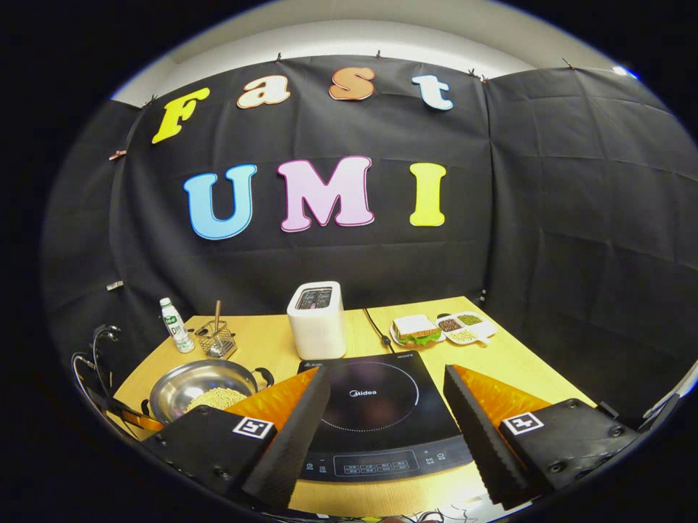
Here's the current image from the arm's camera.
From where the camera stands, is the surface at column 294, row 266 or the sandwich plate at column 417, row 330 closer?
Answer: The sandwich plate at column 417, row 330.
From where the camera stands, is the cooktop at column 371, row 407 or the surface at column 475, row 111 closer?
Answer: The cooktop at column 371, row 407.
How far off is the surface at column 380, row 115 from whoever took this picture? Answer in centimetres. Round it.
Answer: 78 centimetres.
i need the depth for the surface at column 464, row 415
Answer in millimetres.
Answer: 81 millimetres.
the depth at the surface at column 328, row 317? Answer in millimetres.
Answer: 518 millimetres.
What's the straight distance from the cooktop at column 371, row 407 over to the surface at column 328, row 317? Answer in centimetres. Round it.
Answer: 25 centimetres.
